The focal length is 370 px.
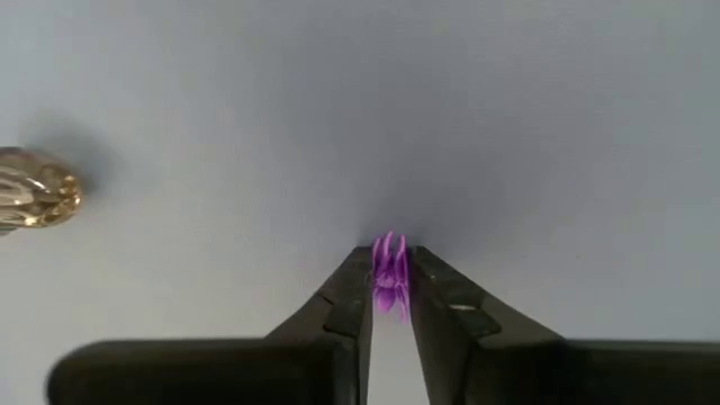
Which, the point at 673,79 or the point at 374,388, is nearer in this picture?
the point at 673,79

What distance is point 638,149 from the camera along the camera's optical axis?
0.296ft

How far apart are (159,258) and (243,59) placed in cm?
6.5

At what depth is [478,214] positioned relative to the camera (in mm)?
100

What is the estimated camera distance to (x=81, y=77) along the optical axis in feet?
0.271

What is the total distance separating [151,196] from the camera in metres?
0.098

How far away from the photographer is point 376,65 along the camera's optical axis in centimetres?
8.1

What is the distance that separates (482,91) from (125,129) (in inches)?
3.38

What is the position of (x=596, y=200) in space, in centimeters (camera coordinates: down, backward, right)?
(0.0, -9.8, 6.4)

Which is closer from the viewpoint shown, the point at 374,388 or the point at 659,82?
the point at 659,82

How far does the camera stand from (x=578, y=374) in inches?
1.43

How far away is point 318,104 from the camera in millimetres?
85

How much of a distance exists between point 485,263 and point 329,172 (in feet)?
0.177

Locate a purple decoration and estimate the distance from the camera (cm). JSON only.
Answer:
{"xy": [389, 273], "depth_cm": 10.5}

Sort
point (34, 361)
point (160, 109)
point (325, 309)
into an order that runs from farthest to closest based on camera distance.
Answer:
point (34, 361) > point (160, 109) > point (325, 309)

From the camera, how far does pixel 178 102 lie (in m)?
0.085

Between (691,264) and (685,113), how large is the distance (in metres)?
0.051

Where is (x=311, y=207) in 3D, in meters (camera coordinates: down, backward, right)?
(0.002, -0.099, -0.013)
